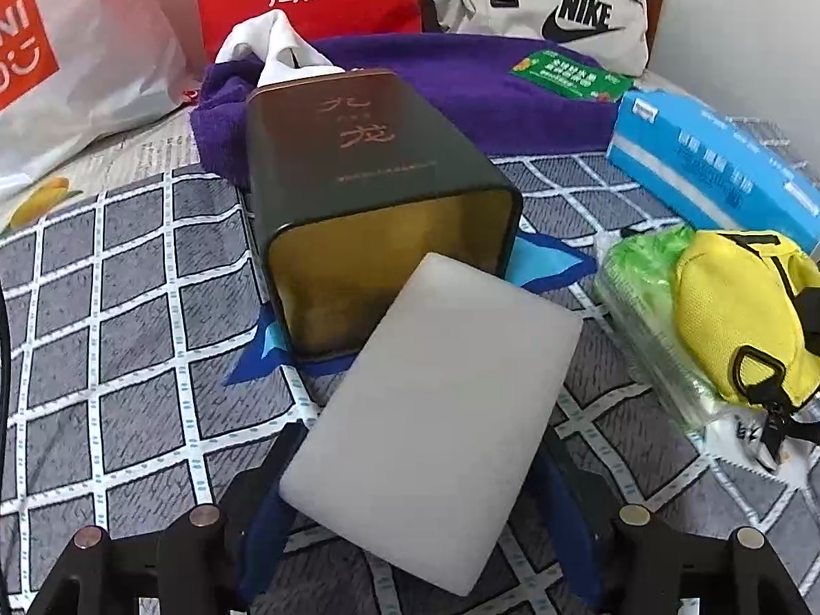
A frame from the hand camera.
- If the arm must approach the green plastic packet at (647, 273) from the side without crossing over the white foam sponge block at (436, 418) in the image, should it come from the left or right?
= right
- Which side should I shove the white cloth at (274, 45) from, right or left, so it slides out of the frame across the closer side edge?
= right
- Zoomed in at the top of this image and scrolling down, which of the white foam sponge block at (436, 418) or the green plastic packet at (647, 273) comes into view first?
= the green plastic packet
- Told to pick the object farther left in the photo, which should the robot choose: the white foam sponge block at (436, 418) or the green plastic packet at (647, 273)?
= the white foam sponge block
